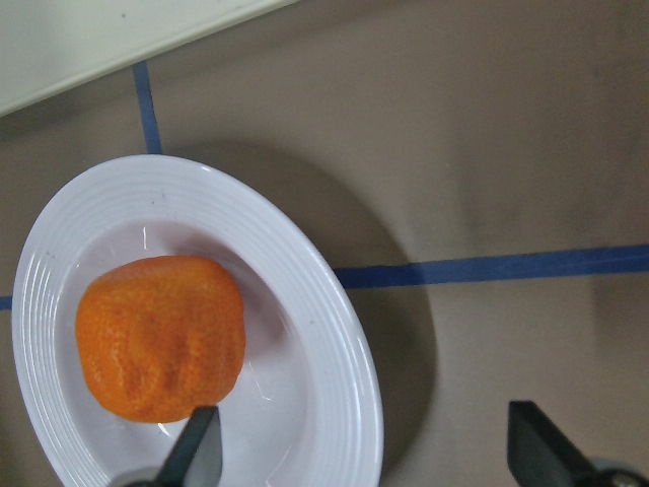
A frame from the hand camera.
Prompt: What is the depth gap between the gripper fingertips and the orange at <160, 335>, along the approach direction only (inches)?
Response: 1.1 in

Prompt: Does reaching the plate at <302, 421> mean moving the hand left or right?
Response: Left

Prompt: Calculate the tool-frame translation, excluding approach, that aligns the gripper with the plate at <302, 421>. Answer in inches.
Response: Left 0.9 in and down 1.3 in

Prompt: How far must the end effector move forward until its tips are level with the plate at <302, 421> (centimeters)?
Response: 6.0 cm

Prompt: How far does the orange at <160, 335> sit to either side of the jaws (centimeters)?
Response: Left 7.7 cm

